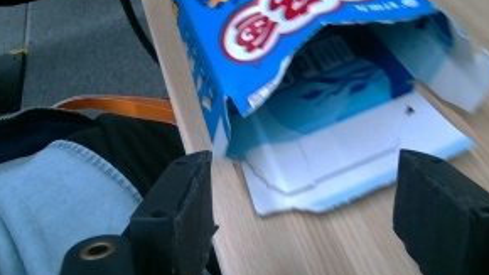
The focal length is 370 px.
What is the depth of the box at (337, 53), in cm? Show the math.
True size ≈ 10.4 cm
Endpoints: (198, 91), (454, 22)
Size in pixels = √((454 - 198)² + (91 - 22)²) = 265 px
Distance = focal length · true size / size in pixels = 370 · 10.4 / 265 = 14.5 cm
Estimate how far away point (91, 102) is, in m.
0.301
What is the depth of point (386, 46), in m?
0.179
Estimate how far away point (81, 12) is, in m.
1.388
